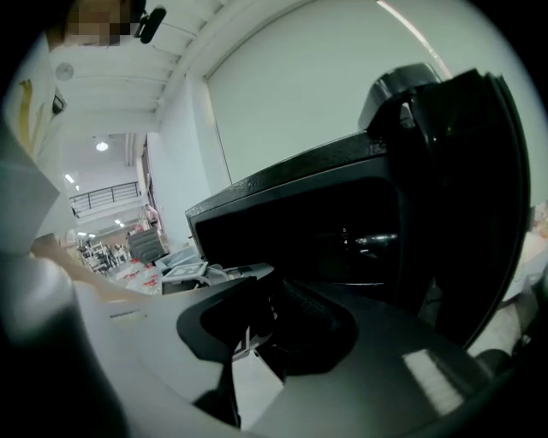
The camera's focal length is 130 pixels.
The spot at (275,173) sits 11 cm from the camera.
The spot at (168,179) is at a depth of 143 cm.
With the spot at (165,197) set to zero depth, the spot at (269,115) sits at -92 cm.
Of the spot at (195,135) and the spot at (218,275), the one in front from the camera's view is the spot at (218,275).
